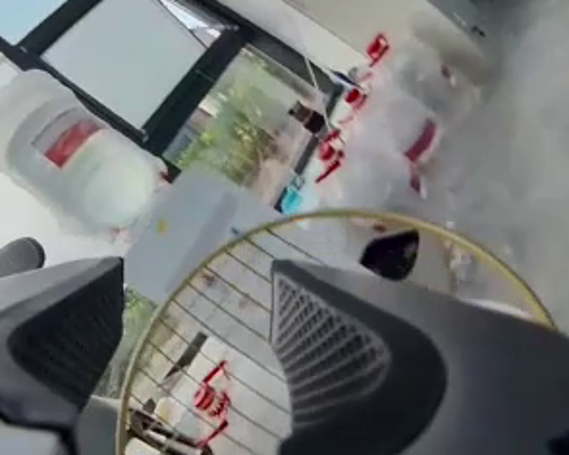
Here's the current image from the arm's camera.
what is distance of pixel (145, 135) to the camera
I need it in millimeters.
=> It's 1066 millimeters away.
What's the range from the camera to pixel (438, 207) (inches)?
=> Close to 39.6 inches.
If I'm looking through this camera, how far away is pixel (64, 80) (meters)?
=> About 0.880 meters from the camera.
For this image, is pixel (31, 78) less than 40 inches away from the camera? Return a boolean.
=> True
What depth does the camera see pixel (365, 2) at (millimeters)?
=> It's roughly 974 millimeters from the lens.
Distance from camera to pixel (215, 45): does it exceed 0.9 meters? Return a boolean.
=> True
